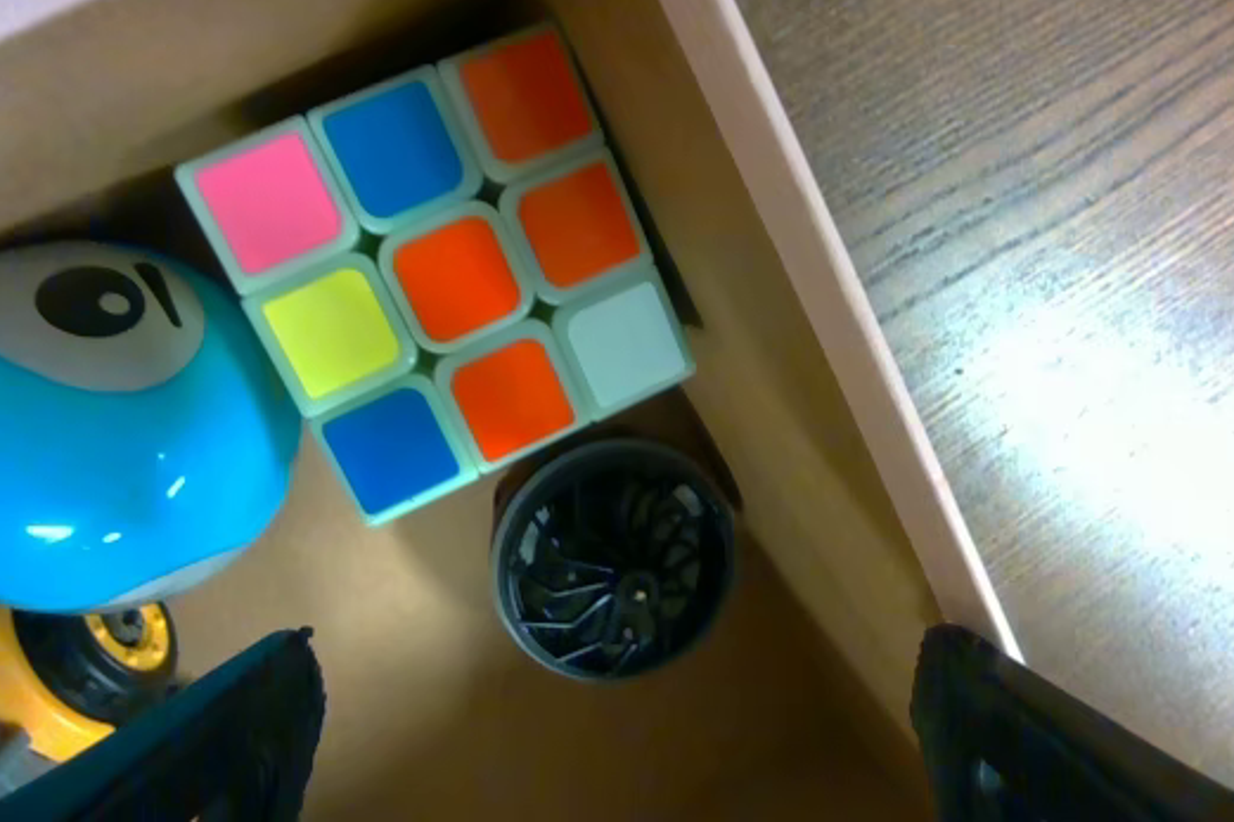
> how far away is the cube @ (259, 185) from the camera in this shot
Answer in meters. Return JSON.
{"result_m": 0.104}
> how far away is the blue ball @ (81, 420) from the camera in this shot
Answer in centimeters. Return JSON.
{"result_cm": 10.5}
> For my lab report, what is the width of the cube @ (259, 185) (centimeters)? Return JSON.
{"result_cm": 1.8}
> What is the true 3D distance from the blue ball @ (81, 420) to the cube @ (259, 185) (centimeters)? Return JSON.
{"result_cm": 4.1}
